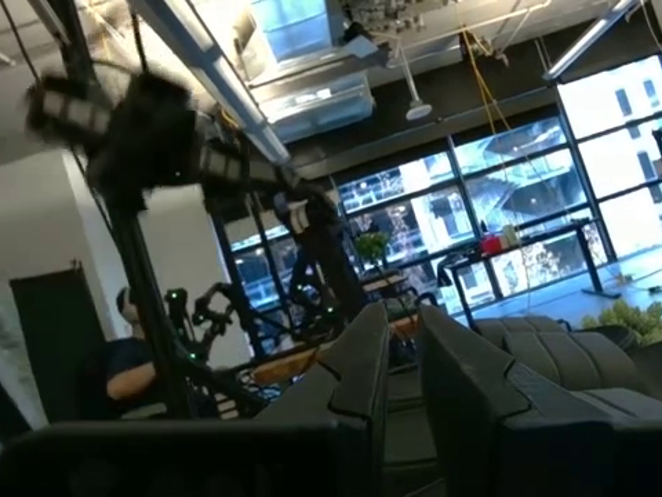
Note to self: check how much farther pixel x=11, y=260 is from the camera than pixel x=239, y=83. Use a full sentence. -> Along the optical axis, pixel x=11, y=260 is offset behind pixel x=239, y=83 by 0.67 metres.
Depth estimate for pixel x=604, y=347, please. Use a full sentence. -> The camera sees pixel x=604, y=347 at a depth of 0.30 metres.
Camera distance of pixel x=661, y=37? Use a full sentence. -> Pixel x=661, y=37 lies at roughly 3.72 metres from the camera.
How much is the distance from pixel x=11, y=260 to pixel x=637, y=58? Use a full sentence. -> The distance from pixel x=11, y=260 to pixel x=637, y=58 is 5.37 metres.
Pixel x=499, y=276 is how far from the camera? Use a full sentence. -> The distance between the camera and pixel x=499, y=276 comes out to 3.78 metres.
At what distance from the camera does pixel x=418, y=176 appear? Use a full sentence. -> The camera sees pixel x=418, y=176 at a depth of 4.03 metres.
